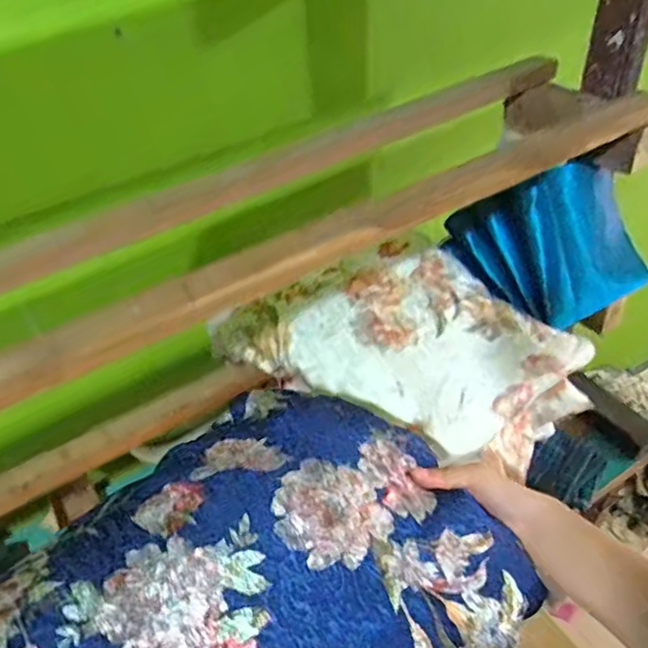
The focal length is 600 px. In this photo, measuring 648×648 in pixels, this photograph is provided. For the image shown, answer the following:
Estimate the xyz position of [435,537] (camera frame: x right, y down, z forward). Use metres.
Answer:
(0.079, 0.152, 0.404)

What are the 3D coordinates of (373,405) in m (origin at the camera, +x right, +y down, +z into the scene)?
(0.051, 0.086, 0.608)

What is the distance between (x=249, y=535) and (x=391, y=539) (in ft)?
0.323

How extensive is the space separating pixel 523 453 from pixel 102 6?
0.614 metres

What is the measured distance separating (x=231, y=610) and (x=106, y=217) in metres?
0.764

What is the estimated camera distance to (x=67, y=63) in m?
0.861

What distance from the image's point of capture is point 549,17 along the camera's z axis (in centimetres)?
76.2

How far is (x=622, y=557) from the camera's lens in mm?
414

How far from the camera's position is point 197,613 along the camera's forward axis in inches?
13.91

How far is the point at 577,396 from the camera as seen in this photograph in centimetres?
65.2

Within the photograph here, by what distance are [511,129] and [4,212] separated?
28.04 inches

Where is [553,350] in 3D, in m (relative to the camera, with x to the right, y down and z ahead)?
(0.241, 0.032, 0.632)

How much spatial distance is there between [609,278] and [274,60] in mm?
491

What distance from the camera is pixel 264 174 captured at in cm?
93.6

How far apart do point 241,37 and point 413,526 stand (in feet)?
2.100

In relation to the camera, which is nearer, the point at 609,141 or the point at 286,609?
the point at 286,609

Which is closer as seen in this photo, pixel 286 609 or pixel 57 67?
pixel 286 609

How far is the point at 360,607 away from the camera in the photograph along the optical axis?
0.365m

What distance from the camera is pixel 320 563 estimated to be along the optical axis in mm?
378

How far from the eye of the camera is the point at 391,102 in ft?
2.923

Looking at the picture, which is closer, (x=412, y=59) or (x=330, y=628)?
(x=330, y=628)

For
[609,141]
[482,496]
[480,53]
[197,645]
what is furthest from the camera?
[480,53]

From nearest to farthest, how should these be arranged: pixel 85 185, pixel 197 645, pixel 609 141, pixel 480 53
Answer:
1. pixel 197 645
2. pixel 609 141
3. pixel 480 53
4. pixel 85 185
